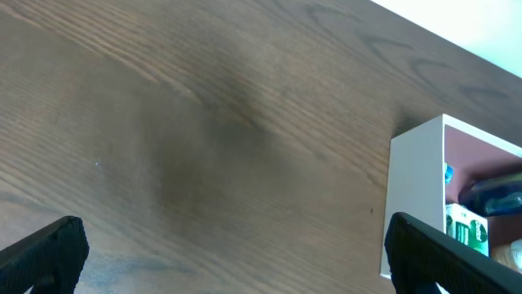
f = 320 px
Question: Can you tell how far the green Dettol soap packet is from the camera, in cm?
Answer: roughly 39.7 cm

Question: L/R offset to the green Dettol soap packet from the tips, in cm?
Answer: 30.0 cm right

